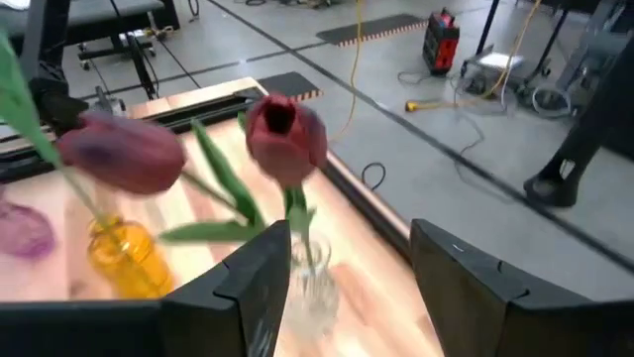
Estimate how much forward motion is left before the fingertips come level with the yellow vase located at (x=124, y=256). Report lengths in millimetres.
Looks like 191 millimetres.
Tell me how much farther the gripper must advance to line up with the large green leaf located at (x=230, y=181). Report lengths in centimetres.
Around 9.2 centimetres forward.
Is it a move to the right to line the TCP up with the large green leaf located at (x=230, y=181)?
No.
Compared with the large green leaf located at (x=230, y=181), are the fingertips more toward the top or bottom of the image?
The fingertips are closer to the bottom edge than the large green leaf located at (x=230, y=181).
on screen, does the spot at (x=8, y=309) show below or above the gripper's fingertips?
In the picture, the spot at (x=8, y=309) is below the gripper's fingertips.
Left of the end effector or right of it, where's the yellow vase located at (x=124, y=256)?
My answer: left.
